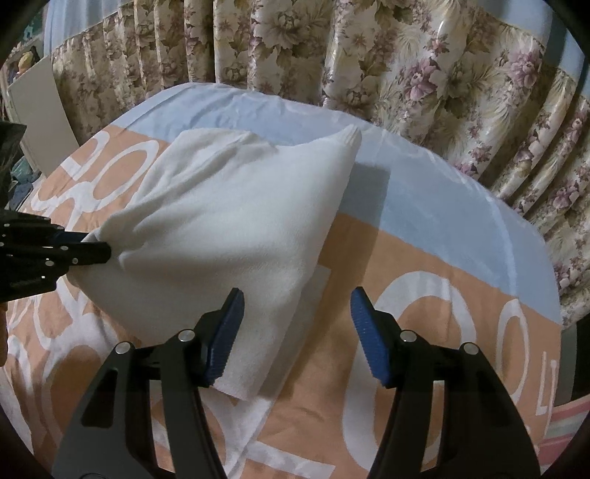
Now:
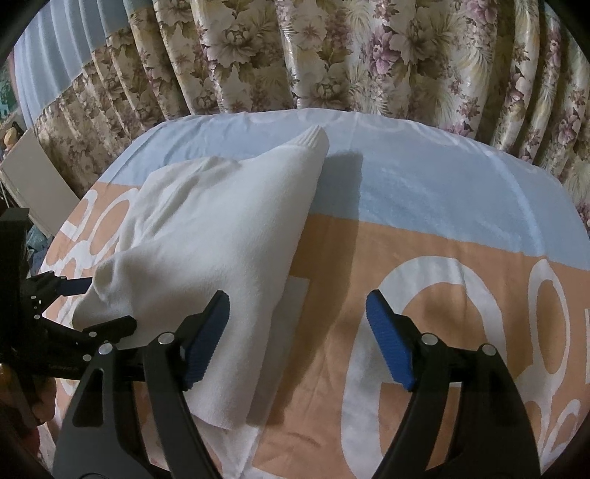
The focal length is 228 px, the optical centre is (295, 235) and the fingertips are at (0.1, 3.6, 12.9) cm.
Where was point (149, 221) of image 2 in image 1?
[178, 179]
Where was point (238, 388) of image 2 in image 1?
[259, 357]
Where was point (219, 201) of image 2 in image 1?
[257, 179]
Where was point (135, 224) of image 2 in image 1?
[161, 177]
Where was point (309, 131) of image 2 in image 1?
[352, 134]
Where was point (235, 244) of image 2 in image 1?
[274, 223]
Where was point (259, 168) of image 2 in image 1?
[298, 157]
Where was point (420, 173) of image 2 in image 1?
[431, 200]
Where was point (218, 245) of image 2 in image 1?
[257, 221]
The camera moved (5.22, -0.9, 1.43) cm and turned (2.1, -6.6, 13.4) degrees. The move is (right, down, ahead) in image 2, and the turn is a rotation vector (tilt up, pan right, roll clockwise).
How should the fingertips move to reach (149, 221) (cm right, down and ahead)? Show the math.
In image 1: (178, 179)
Lens distortion: too large to triangulate
Depth by eye ~ 19.4 cm
Right of the camera ~ -14.6 cm
Down from the camera ~ -1.4 cm
From the fingertips = (right, down, depth) - fingertips = (-14.6, -1.4, 19.4) - (0.1, 3.6, 12.9) = (-14.7, -5.0, 6.5) cm
Between the fingers? no
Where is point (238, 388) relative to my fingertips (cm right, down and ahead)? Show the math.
In image 1: (259, 357)
Lens distortion: too large to triangulate
Depth by eye ~ 11.5 cm
Right of the camera ~ -3.5 cm
Down from the camera ~ 9.5 cm
From the fingertips = (right, down, depth) - fingertips = (-3.5, 9.5, 11.5) - (0.1, 3.6, 12.9) = (-3.6, 5.9, -1.4) cm
Between the fingers? no
